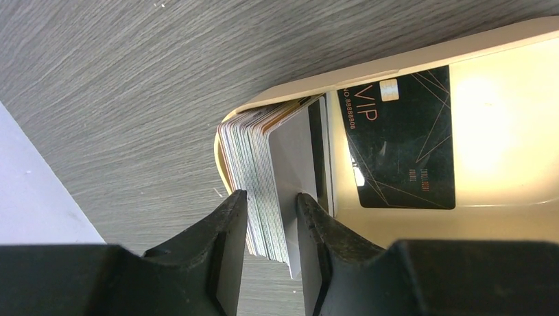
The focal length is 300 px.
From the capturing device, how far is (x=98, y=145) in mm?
295

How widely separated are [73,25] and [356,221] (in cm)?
26.1

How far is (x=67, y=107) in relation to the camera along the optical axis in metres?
0.286

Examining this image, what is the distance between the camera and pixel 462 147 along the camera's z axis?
15.6 centimetres

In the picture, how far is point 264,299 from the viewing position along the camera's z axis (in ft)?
1.015

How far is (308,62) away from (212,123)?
8.9 centimetres

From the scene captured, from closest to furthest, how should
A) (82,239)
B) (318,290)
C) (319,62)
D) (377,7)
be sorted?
(318,290) → (377,7) → (319,62) → (82,239)

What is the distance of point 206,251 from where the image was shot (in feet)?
0.228

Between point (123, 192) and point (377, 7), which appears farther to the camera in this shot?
point (123, 192)

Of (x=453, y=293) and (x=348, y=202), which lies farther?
(x=348, y=202)

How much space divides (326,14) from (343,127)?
61 millimetres

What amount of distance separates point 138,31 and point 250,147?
0.146 metres

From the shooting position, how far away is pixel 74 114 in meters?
0.286

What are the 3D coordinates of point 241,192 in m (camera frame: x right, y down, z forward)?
(-0.017, 0.016, 0.134)

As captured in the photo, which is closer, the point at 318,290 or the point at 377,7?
the point at 318,290

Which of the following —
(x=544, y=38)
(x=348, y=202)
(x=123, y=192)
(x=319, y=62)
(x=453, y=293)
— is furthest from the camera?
(x=123, y=192)

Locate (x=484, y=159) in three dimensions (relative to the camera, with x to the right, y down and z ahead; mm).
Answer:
(107, 1, 154)

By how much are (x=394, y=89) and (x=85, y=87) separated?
0.257 metres

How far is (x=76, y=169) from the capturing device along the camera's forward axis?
33.6cm

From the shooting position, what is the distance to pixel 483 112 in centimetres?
14.5

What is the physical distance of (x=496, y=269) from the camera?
3.2 cm

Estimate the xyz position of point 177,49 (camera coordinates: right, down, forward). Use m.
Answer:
(-0.069, -0.074, 0.201)

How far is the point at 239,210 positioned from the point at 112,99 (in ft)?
0.662
